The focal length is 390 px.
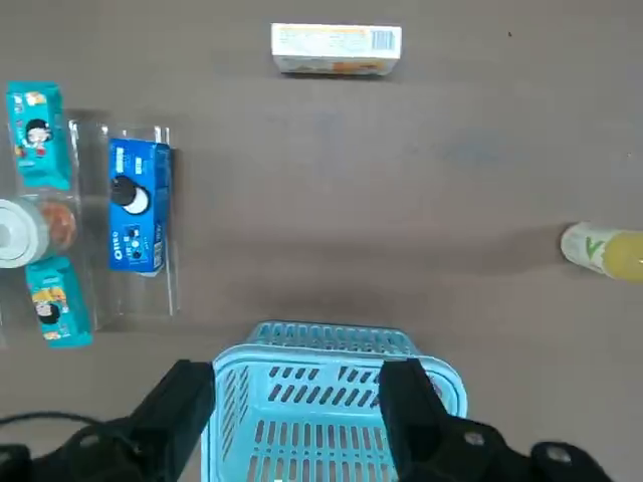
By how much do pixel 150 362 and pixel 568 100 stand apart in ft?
2.529

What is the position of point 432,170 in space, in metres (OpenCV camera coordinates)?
(0.164, -0.114, 0.589)

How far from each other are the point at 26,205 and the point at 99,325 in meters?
0.256

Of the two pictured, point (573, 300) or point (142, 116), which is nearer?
point (142, 116)

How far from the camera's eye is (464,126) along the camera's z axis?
1.894ft

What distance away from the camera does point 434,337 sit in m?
0.640

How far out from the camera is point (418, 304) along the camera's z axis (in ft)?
2.064

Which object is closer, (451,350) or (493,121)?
(493,121)

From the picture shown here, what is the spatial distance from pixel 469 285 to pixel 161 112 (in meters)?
0.543

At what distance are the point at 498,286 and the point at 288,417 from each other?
16.15 inches

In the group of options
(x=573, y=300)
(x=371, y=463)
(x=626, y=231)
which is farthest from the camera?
(x=573, y=300)

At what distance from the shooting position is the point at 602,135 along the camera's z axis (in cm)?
58.1

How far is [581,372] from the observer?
0.655 metres

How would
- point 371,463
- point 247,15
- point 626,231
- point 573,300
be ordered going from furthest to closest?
point 573,300, point 371,463, point 247,15, point 626,231

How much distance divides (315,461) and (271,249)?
0.325m

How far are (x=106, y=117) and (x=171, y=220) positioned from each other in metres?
0.174

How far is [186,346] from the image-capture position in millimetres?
636

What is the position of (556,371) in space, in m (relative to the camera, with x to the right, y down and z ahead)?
(0.393, 0.214, 0.654)

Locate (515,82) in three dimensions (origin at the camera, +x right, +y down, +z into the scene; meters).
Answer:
(0.281, -0.239, 0.566)

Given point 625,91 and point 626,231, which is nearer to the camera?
point 626,231

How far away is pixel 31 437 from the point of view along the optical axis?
2.165ft

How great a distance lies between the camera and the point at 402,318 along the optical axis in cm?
63.3

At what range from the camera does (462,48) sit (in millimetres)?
556
